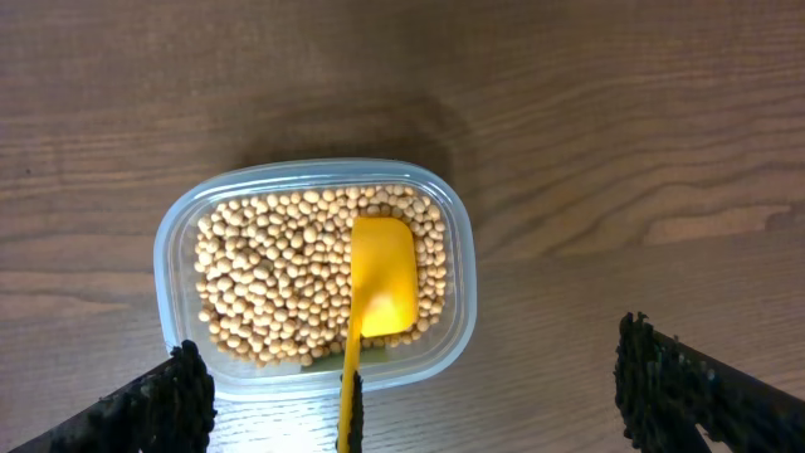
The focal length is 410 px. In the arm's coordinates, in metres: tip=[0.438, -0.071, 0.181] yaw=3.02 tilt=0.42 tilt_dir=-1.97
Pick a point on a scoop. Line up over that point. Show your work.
Scoop: at (384, 262)
Spot straight below the gripper: (371, 288)
Gap right in the picture ~ 0.006 m
Gap up in the picture ~ 0.014 m
Picture right, in the arm's axes = (cos(yaw), sin(yaw)) = (cos(3.02), sin(3.02)) = (-0.993, 0.121)
Picture up, in the arm's axes = (-sin(yaw), cos(yaw)) = (-0.121, -0.993)
Move = gap right * picture right + gap up * picture up = 0.006 * (-0.993, 0.121) + 0.014 * (-0.121, -0.993) = (-0.008, -0.013) m
Goal = tip + move = (0.438, -0.071) + (-0.008, -0.013) = (0.430, -0.084) m
Distance to move = sqrt((-0.008)**2 + (-0.013)**2) = 0.015 m
Lined up already (within 0.02 m)? 0.015 < 0.02, so yes
